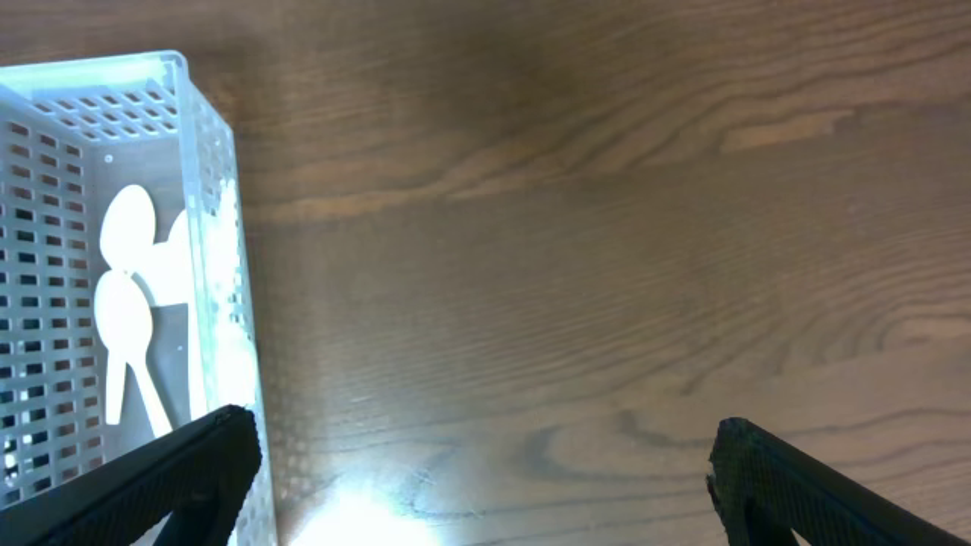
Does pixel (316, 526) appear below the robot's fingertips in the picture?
yes
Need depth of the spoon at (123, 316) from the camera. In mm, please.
341 mm
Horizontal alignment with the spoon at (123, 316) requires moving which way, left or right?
left
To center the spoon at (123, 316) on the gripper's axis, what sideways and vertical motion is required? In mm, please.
left by 251 mm, then down by 99 mm
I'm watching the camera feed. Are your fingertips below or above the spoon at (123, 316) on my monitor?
below
